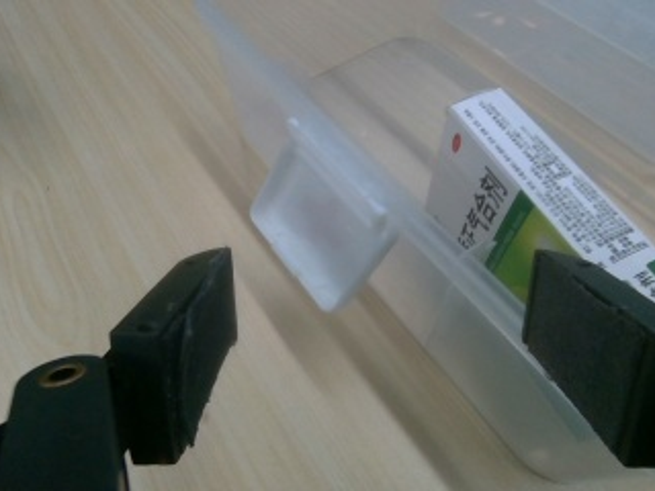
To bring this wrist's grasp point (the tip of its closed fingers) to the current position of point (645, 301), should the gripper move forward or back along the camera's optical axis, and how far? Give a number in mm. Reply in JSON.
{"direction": "back", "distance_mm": 39}

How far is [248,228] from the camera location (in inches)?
10.93

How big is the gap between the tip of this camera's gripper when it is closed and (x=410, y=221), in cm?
4.9

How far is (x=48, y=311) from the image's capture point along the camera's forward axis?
255 millimetres

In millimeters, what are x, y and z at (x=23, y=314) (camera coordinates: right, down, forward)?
(-172, 39, 255)

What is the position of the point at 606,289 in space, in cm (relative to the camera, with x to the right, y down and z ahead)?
(5.0, 0.8, 7.7)

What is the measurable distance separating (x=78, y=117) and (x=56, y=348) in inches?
7.16

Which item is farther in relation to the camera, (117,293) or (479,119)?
(117,293)

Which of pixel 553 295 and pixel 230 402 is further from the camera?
pixel 230 402

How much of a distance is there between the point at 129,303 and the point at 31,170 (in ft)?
0.449

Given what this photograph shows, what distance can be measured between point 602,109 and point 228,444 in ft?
1.086

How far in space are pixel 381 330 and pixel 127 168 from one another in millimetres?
205

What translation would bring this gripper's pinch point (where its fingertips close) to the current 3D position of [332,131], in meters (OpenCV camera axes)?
(-0.010, -0.051, 0.064)

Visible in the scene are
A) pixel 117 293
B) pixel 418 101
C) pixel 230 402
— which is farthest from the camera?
pixel 418 101

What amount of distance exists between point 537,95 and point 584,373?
11.93 inches

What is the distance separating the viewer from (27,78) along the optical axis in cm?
36.1

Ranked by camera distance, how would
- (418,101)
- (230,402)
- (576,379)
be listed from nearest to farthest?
1. (576,379)
2. (230,402)
3. (418,101)

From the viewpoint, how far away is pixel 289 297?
9.92 inches

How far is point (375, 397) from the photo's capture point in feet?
0.727

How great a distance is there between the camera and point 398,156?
0.302m

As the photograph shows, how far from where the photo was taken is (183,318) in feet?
0.238

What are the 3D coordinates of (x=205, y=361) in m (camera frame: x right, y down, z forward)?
(-0.022, 0.021, 0.082)

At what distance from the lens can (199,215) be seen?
285 mm

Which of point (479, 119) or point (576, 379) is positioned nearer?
point (576, 379)

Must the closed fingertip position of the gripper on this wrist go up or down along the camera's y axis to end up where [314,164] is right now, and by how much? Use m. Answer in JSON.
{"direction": "up", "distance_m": 0.040}

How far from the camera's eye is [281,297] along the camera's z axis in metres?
0.252

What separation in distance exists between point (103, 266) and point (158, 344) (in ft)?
0.756
